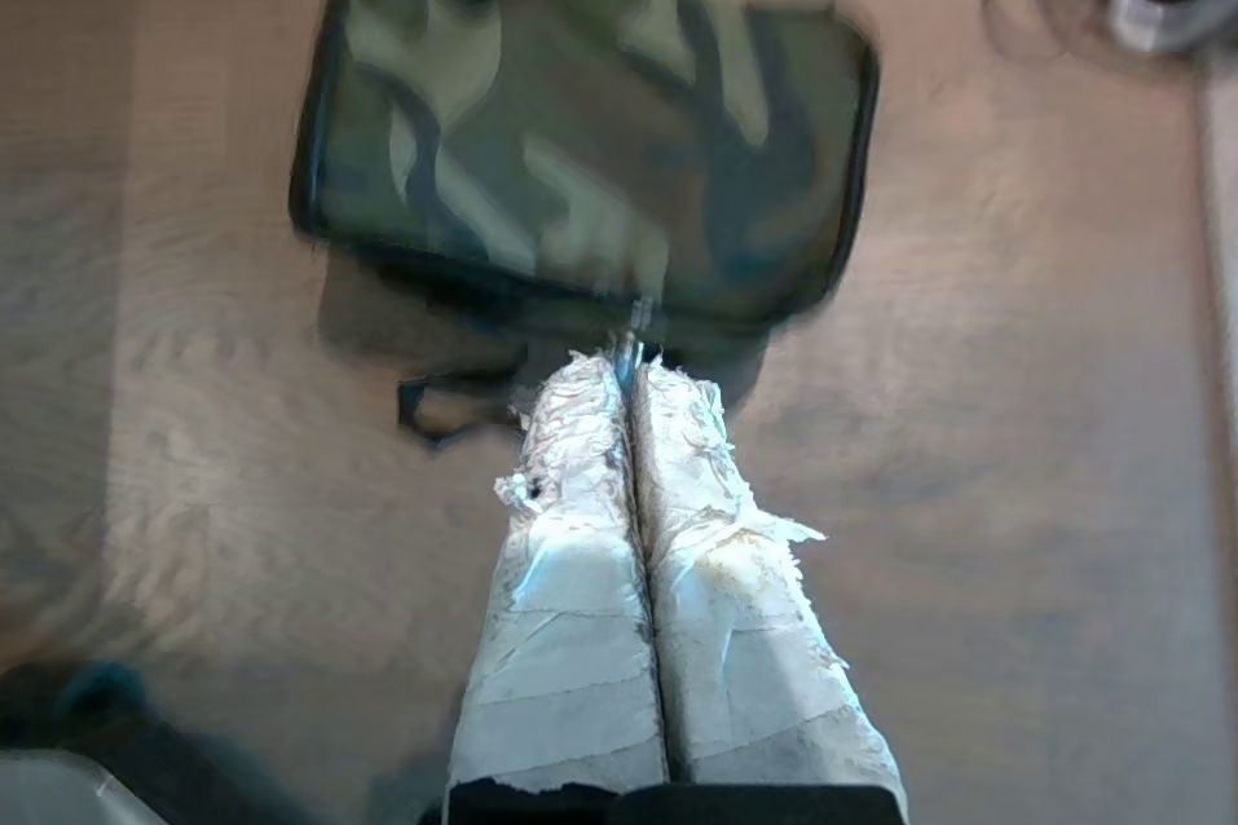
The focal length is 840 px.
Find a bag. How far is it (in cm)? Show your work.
Position in the image: (580, 145)
Opposite edges: (301, 124), (861, 189)
Span in the image = √((861 - 301)² + (189 - 124)²) = 564 px
Real span ≈ 31.0 cm
Depth = focal length × real span / span in the image = 840 × 31.0 / 564 = 46.2 cm
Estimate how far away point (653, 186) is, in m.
0.464
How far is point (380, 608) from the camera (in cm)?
61.2
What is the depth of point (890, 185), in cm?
62.8
